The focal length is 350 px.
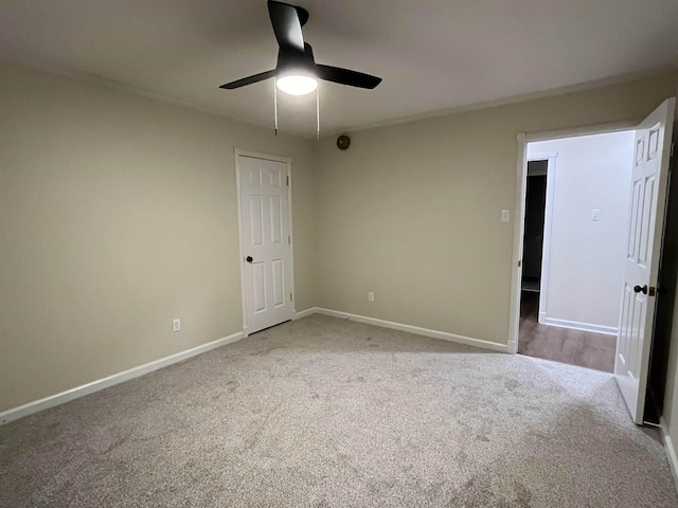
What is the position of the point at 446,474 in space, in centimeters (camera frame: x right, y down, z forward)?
(56, 115, 183)

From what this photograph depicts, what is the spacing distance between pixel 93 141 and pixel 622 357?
4.31 metres

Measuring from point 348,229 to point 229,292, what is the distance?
5.33 ft

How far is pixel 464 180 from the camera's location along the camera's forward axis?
139 inches

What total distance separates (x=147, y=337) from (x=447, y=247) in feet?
9.78

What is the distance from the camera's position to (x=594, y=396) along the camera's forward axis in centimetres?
260

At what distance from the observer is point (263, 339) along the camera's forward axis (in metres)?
3.86

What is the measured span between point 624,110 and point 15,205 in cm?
442

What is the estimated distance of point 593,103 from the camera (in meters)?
2.83

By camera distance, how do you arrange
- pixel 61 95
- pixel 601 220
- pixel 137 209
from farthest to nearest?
pixel 601 220
pixel 137 209
pixel 61 95

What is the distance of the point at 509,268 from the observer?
335 centimetres

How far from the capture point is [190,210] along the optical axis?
3.32 m

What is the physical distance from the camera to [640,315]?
227cm

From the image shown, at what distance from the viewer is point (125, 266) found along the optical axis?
113 inches

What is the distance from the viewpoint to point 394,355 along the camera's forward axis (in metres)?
3.39

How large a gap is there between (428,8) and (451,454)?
7.79ft

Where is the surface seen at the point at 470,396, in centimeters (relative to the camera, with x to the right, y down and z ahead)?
(98, 106, 261)

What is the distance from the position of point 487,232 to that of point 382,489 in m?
2.52

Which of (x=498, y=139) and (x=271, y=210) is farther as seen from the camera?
(x=271, y=210)

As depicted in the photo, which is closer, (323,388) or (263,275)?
(323,388)

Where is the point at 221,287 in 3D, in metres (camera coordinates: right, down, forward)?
(-1.22, 0.35, 3.65)

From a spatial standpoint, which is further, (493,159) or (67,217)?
(493,159)

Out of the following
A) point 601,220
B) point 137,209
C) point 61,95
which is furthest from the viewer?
point 601,220
